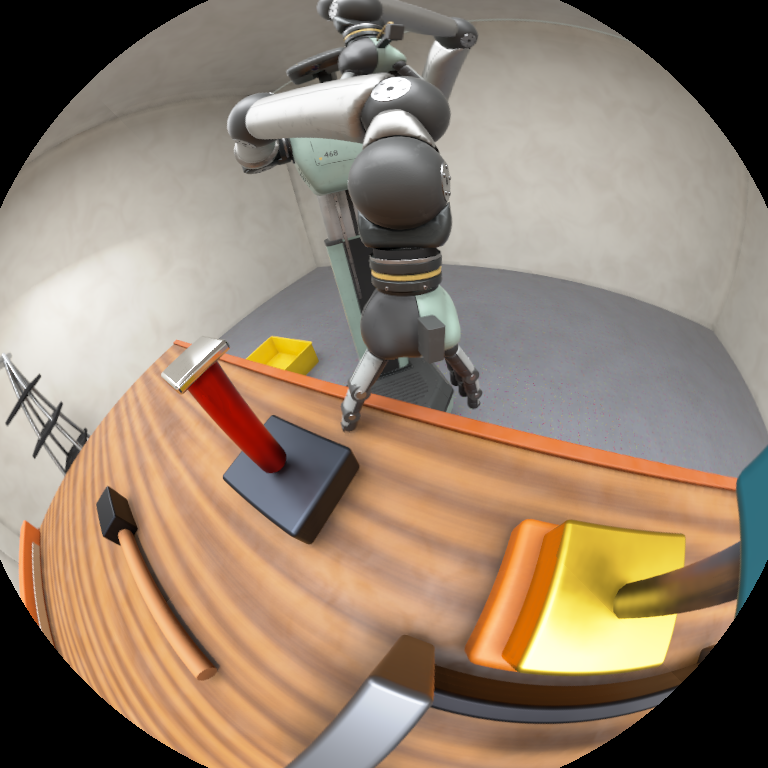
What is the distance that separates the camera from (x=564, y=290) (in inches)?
83.96

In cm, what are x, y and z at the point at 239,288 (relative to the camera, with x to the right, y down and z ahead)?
(-189.9, -125.5, 281.2)

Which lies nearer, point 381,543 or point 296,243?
point 381,543

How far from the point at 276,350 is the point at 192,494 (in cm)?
198.6

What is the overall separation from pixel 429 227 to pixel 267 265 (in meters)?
3.734

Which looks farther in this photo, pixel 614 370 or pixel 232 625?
pixel 614 370

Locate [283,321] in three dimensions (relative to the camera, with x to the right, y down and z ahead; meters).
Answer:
(-1.100, -0.684, 2.582)

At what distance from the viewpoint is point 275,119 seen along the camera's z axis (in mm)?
155

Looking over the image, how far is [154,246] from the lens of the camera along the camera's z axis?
1630 mm

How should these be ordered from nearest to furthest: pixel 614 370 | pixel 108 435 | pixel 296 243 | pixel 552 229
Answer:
1. pixel 108 435
2. pixel 614 370
3. pixel 552 229
4. pixel 296 243

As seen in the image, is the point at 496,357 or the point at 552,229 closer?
the point at 496,357

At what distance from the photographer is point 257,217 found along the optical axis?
266.4cm

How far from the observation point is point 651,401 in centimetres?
101.0

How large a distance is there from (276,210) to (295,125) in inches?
150.86

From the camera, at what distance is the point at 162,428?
36.4 centimetres

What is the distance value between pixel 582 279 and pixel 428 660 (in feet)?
11.255

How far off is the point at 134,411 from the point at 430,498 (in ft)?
2.402

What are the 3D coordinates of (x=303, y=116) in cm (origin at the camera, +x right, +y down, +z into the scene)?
(-7.8, -26.0, 13.9)

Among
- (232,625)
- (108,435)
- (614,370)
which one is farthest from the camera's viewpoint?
(614,370)

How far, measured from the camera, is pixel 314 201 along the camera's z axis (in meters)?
3.061

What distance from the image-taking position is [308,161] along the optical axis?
45.1cm

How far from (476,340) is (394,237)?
1.718m

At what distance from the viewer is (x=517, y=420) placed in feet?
3.957
